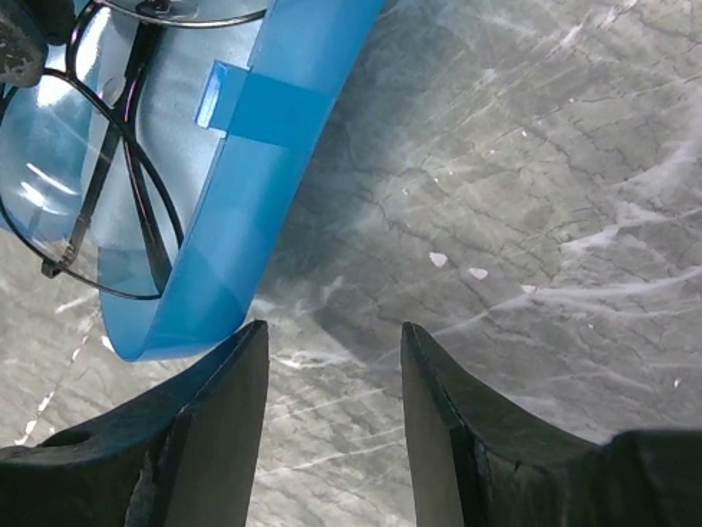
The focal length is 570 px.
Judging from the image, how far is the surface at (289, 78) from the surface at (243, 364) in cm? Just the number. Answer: 5.7
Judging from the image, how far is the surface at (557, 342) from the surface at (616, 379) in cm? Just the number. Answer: 1.8
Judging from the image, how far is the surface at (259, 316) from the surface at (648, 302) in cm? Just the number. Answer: 10.6
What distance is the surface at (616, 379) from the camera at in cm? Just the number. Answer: 14.4
